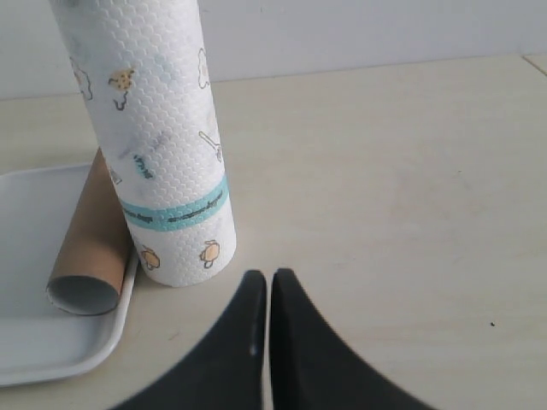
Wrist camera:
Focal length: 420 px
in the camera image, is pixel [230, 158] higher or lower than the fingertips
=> In the camera image, pixel [230, 158] appears higher than the fingertips.
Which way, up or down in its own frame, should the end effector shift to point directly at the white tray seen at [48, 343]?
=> In the gripper's frame, the vertical direction toward the white tray seen at [48, 343] is down.
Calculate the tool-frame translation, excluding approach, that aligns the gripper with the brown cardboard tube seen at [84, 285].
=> To center the brown cardboard tube seen at [84, 285] on the tool axis, the gripper moves 14.7 cm to the left and 12.0 cm down.
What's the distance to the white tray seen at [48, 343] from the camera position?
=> The white tray lies at roughly 31.0 cm from the camera.
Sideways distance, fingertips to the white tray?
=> Seen from the wrist camera, the white tray is offset from the fingertips by 16.1 cm to the left.
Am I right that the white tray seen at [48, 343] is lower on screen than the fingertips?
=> Yes.
